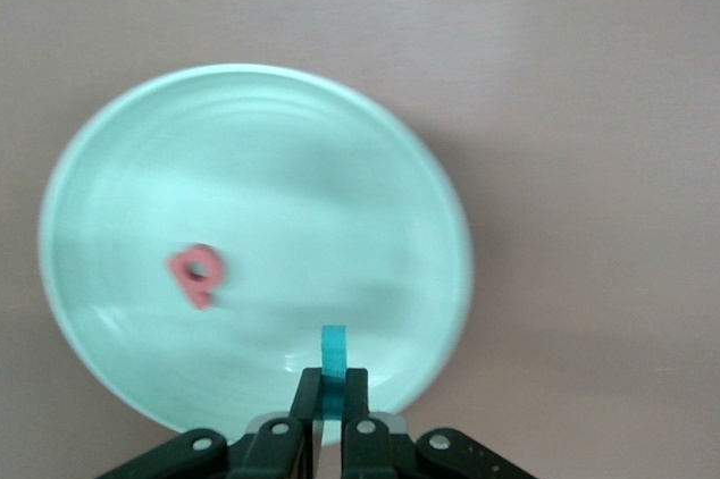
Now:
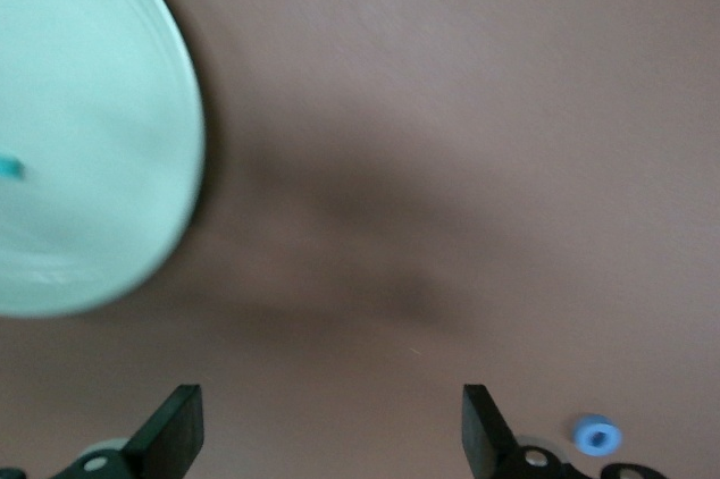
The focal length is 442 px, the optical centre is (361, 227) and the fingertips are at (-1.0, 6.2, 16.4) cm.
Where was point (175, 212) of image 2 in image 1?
[453, 310]
